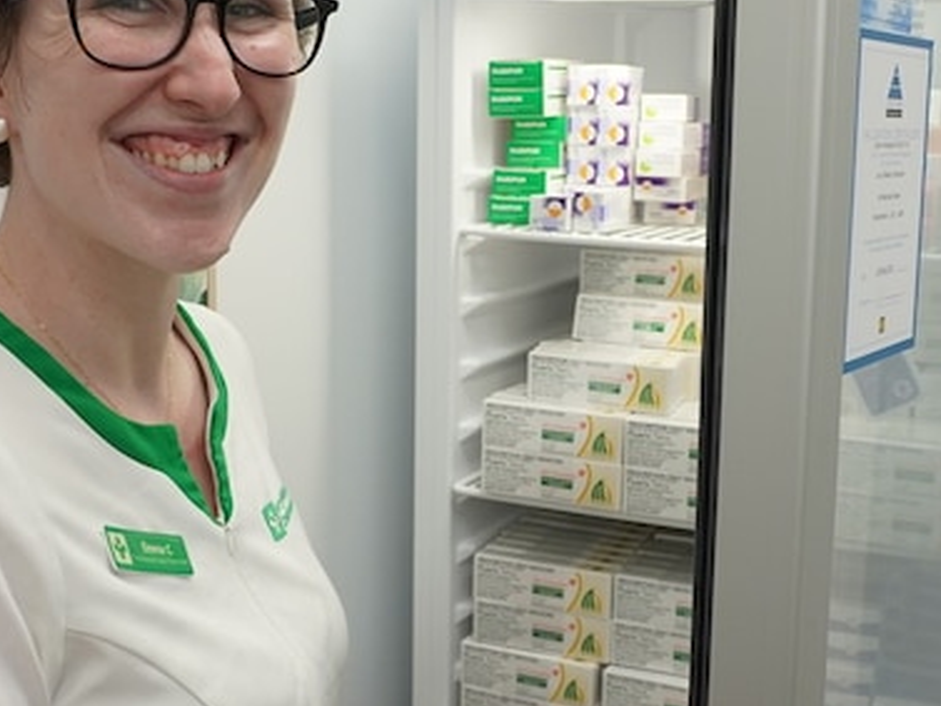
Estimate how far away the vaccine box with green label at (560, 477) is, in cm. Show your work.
Edge pixels: (479, 472), (623, 488)
Actual size ≈ 21.3 cm
Size in pixels = √((623 − 479)² + (488 − 472)²) = 145 px
Focal length ≈ 1490 px
Depth = focal length × actual size ÷ size in pixels = 1490 × 21.3 ÷ 145 = 218.9 cm
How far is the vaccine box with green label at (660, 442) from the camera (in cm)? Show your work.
Edge pixels: (623, 442), (698, 442)
Actual size ≈ 10.8 cm
Size in pixels = 698 − 623 = 75 px
Depth = focal length × actual size ÷ size in pixels = 1490 × 10.8 ÷ 75 = 214.6 cm
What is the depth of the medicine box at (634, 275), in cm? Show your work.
Edge pixels: (579, 271), (703, 278)
Actual size ≈ 18.9 cm
Size in pixels = √((703 − 579)² + (278 − 271)²) = 124 px
Depth = focal length × actual size ÷ size in pixels = 1490 × 18.9 ÷ 124 = 227.1 cm
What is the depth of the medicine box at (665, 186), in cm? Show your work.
Edge pixels: (633, 186), (705, 186)
Actual size ≈ 10.9 cm
Size in pixels = 705 − 633 = 72 px
Depth = focal length × actual size ÷ size in pixels = 1490 × 10.9 ÷ 72 = 225.6 cm
